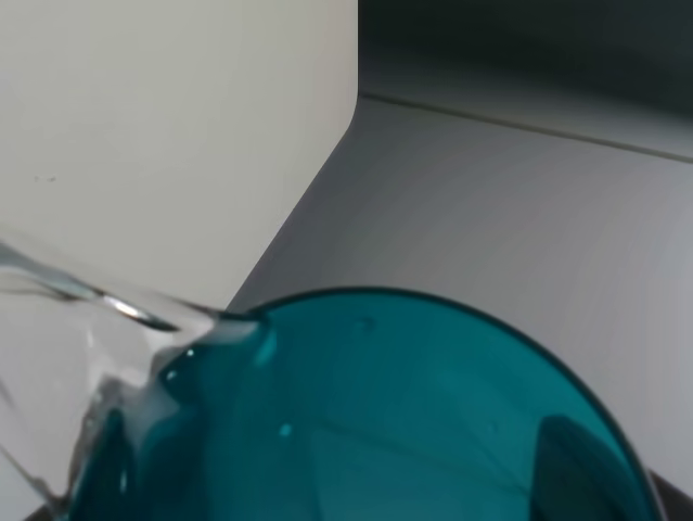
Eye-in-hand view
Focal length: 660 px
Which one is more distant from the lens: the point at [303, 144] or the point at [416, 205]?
I think the point at [416, 205].
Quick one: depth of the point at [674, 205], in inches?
Estimated at 23.5 in.
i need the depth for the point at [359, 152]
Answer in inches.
Its depth is about 25.7 in.
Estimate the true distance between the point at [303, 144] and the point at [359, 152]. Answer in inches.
The distance is about 7.9 in.
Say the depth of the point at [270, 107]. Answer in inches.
15.7 in from the camera.
